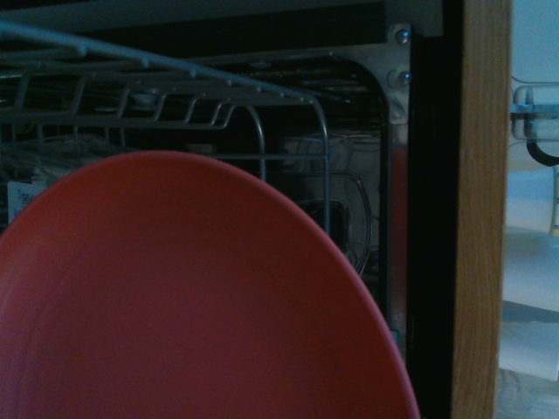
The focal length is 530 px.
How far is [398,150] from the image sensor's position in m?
0.334

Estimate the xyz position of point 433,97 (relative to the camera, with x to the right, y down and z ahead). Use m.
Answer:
(0.093, -0.066, 0.326)

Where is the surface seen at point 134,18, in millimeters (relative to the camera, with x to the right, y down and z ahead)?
(-97, -123, 354)

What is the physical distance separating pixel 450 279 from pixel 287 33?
0.185 meters

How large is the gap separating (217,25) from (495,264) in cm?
22.9

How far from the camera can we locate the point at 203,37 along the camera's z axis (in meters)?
0.352

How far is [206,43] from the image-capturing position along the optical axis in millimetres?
352

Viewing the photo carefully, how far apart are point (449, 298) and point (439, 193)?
6.6cm

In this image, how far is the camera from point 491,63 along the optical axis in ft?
0.985

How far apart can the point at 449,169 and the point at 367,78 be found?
77 mm

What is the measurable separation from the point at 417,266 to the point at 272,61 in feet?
0.541

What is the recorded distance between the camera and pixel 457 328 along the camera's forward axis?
1.064 ft

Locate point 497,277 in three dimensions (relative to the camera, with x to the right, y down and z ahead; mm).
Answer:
(127, 43, 314)

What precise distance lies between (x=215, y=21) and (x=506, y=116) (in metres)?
0.189

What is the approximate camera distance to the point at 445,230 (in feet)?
1.086

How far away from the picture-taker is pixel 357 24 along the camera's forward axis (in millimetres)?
325

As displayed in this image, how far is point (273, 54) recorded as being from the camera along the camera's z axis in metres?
0.344

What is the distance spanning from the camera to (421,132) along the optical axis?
33.0 cm
